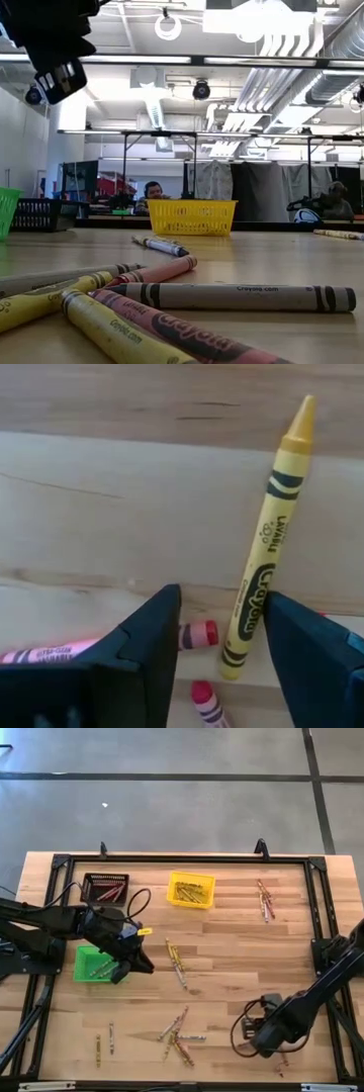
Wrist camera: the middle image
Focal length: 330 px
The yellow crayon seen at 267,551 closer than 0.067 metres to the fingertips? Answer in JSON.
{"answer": true}
